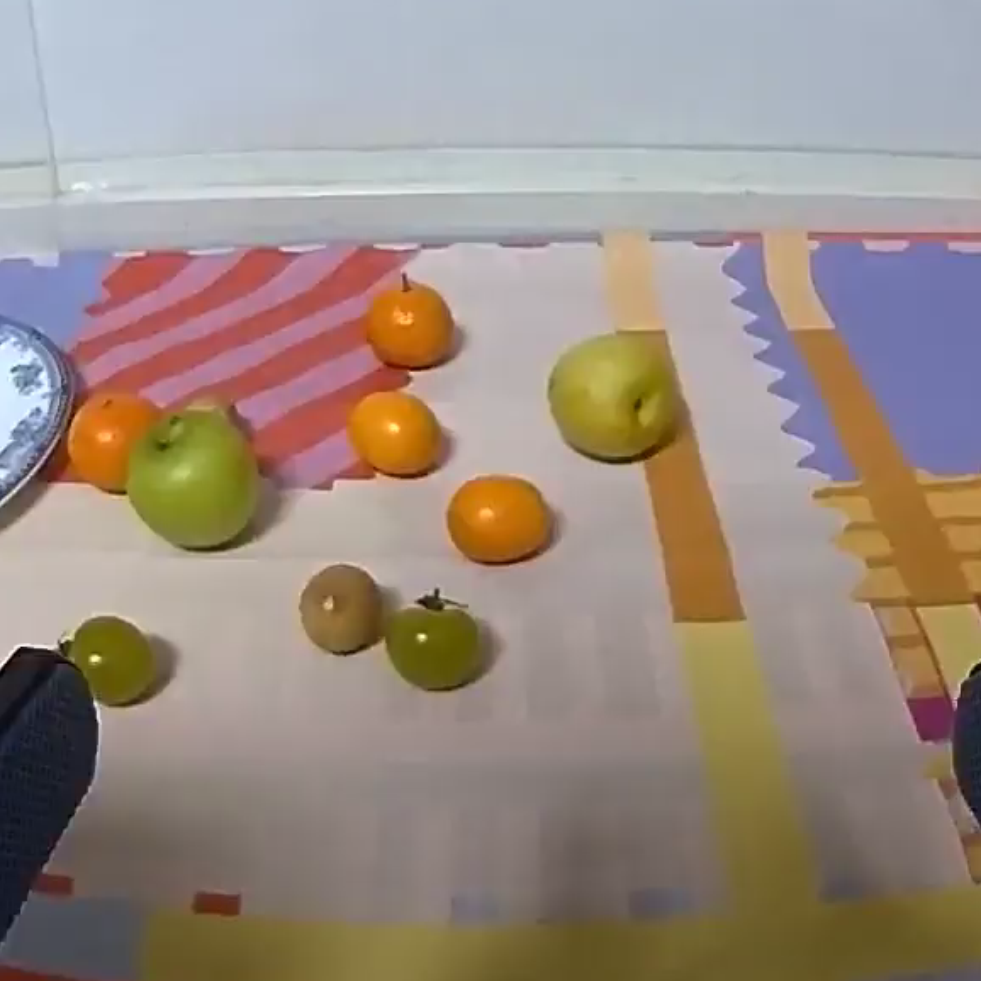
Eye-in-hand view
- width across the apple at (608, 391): 2.0 in
